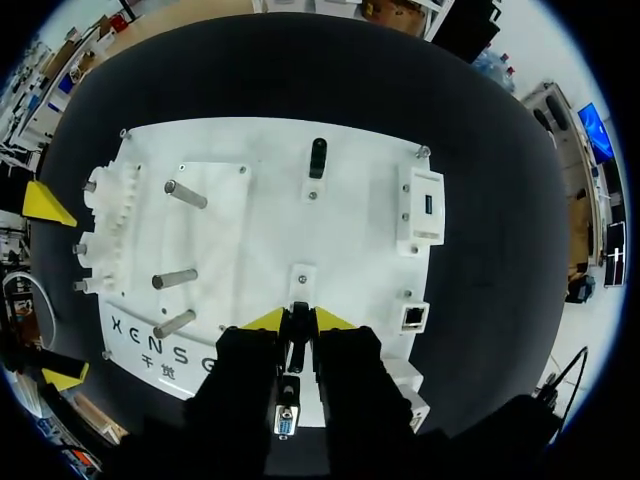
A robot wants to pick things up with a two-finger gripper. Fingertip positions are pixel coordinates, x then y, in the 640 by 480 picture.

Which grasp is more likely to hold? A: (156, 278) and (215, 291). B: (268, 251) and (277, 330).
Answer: A

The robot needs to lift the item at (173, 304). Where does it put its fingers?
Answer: [[169, 257], [180, 335]]

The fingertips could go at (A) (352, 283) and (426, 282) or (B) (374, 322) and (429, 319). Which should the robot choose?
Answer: B

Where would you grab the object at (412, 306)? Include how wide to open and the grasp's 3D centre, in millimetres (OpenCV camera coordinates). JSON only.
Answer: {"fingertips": [[377, 313], [429, 313]], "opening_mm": 44, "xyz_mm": [69, 56, 132]}

